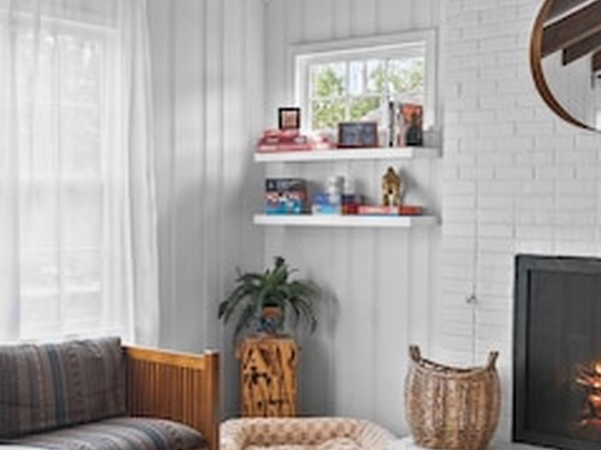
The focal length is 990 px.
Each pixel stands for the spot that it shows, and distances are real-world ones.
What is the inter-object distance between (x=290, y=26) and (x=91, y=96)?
1391mm

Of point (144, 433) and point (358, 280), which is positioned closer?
point (144, 433)

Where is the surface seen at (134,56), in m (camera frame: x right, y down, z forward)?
(-0.84, -0.86, 5.08)

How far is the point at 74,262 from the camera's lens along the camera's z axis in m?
4.87

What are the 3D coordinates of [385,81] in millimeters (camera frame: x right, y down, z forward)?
(467, -780, 5358)

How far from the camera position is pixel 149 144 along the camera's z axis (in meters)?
5.15

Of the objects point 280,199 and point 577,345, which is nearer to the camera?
point 577,345

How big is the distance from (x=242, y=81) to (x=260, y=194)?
2.21 feet

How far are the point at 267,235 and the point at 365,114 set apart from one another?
967mm

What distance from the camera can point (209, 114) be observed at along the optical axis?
5574 mm

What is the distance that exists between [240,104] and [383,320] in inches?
59.5

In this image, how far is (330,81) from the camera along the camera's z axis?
5636 mm

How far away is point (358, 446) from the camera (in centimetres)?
500

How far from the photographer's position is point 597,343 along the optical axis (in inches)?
167

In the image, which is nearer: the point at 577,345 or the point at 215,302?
the point at 577,345

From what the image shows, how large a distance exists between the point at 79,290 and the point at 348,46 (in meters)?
1.96

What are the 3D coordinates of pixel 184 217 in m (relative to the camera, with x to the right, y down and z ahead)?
(-0.63, -0.04, 5.45)

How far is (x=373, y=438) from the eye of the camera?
16.4 feet

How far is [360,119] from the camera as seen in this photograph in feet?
17.7

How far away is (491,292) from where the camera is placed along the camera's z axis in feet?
15.0

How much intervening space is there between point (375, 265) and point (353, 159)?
1.91 feet
